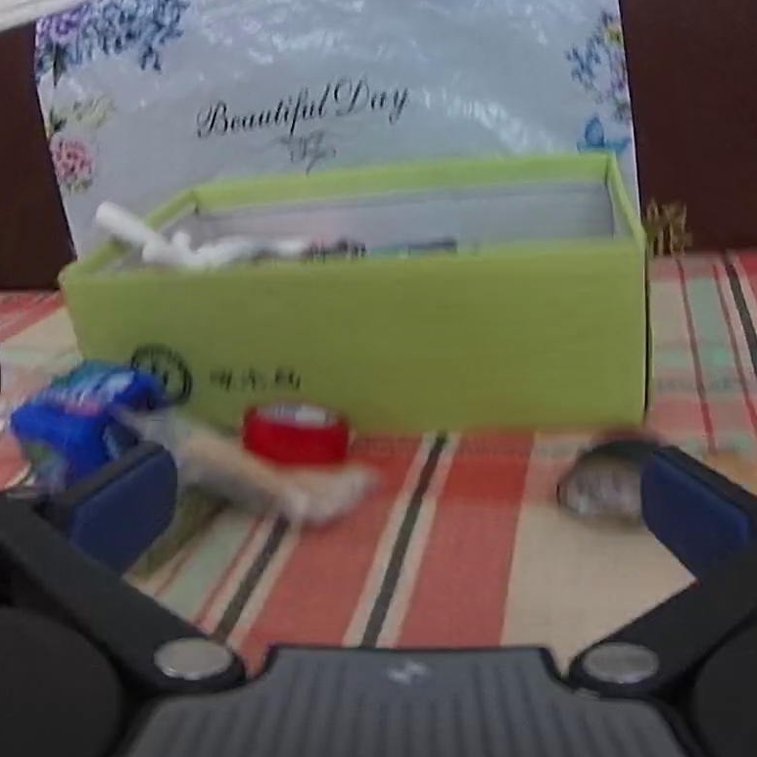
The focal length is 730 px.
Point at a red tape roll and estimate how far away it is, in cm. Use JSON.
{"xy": [282, 431], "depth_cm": 29.2}
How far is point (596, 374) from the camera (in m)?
0.298
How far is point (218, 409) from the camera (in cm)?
34.2
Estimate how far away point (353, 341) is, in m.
0.312
